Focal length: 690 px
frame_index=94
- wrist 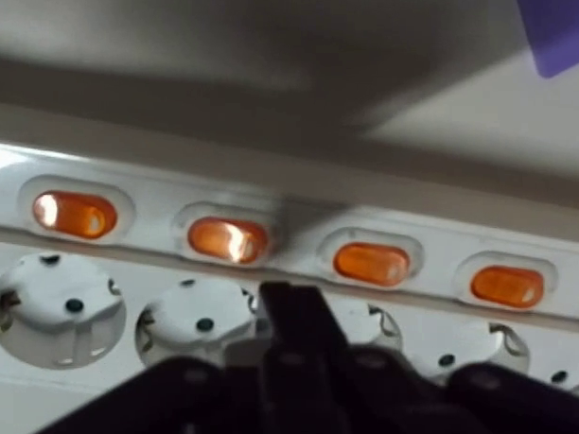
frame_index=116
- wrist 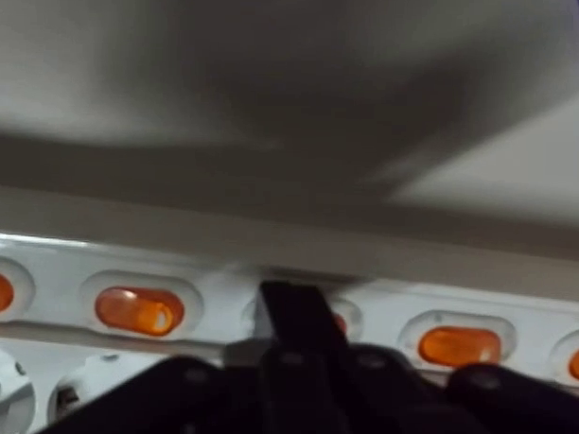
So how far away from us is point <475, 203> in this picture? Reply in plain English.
Point <475, 203> has a depth from the camera of 8.4 inches.
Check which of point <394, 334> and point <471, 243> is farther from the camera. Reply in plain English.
Seen from the camera, of point <394, 334> and point <471, 243> the further one is point <471, 243>.
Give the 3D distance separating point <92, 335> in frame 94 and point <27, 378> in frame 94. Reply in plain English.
The distance separating point <92, 335> in frame 94 and point <27, 378> in frame 94 is roughly 0.9 inches.
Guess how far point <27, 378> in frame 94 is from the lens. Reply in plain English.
Point <27, 378> in frame 94 has a depth from the camera of 7.2 inches.
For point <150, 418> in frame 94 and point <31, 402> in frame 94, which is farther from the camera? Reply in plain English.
Of point <150, 418> in frame 94 and point <31, 402> in frame 94, the more remote from the camera is point <31, 402> in frame 94.
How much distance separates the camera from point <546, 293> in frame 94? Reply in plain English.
Point <546, 293> in frame 94 sits 8.1 inches from the camera.
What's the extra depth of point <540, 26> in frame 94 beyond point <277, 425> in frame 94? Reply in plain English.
The difference in camera distance, point <540, 26> in frame 94 minus point <277, 425> in frame 94, is 4.6 inches.
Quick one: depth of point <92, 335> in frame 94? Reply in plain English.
The distance between the camera and point <92, 335> in frame 94 comes out to 7.4 inches.
